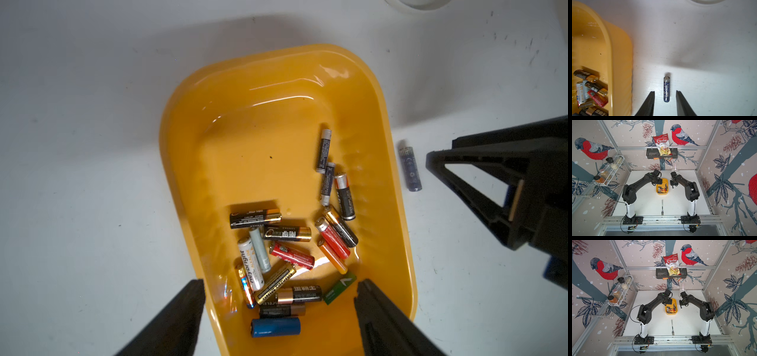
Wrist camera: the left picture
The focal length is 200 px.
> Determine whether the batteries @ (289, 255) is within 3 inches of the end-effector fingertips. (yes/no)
no
